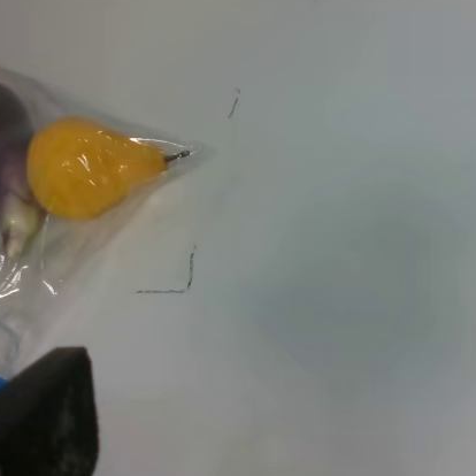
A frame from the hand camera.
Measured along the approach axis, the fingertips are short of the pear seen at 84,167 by 37.2 cm.
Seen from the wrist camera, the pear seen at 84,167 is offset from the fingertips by 15.3 cm to the left.
